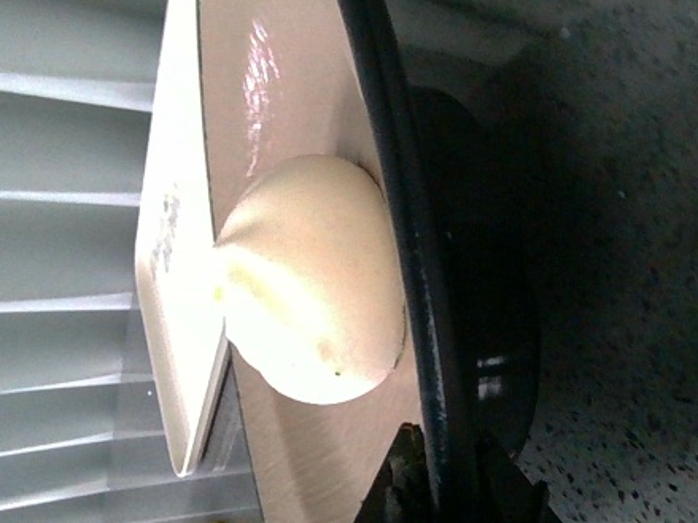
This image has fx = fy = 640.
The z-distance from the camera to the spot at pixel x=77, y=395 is 861 mm.
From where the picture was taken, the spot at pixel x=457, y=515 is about 74 mm away.
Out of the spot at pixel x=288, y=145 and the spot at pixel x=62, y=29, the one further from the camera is the spot at pixel x=62, y=29.
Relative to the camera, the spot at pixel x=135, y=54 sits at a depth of 576 mm.
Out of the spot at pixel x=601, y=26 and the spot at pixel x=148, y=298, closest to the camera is the spot at pixel x=601, y=26.
